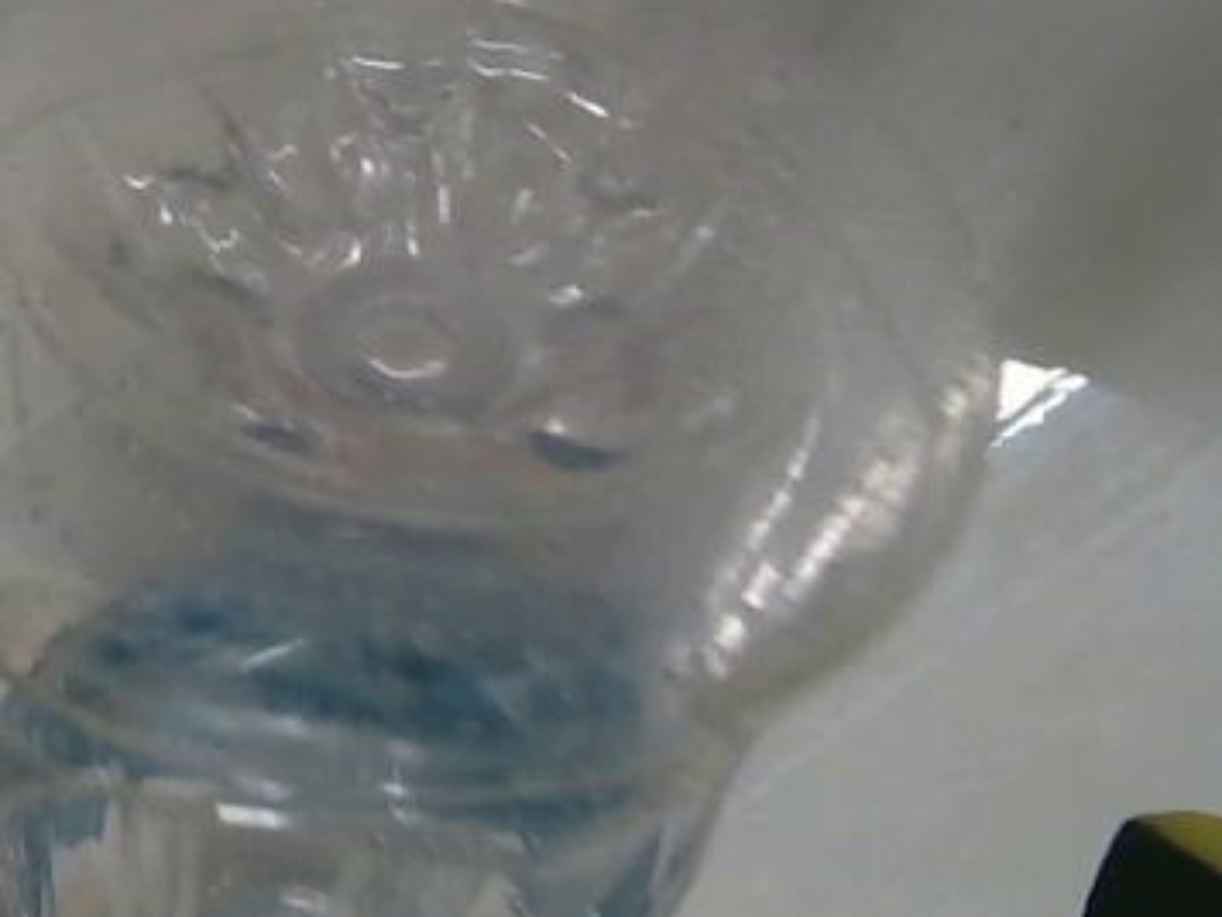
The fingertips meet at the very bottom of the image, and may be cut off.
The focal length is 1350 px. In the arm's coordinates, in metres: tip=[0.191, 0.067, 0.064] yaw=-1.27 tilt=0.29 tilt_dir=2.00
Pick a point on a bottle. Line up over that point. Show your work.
Bottle: at (396, 376)
Spot straight below the gripper: (588, 510)
Error right in the picture ≈ -0.019 m
Error up in the picture ≈ 0.012 m
Picture right, in the arm's axes = (cos(yaw), sin(yaw)) = (cos(-1.27), sin(-1.27)) = (0.296, -0.955)
Picture up, in the arm's axes = (-sin(yaw), cos(yaw)) = (0.955, 0.296)
Move = error right * picture right + error up * picture up = -0.019 * (0.296, -0.955) + 0.012 * (0.955, 0.296) = (0.006, 0.022) m
New position = tip + move = (0.191, 0.067) + (0.006, 0.022) = (0.197, 0.089) m
Distance to move = sqrt(0.006^2 + 0.022^2) = 0.023 m
Already lined up (within 0.02 m)? 0.023 >= 0.02, so no
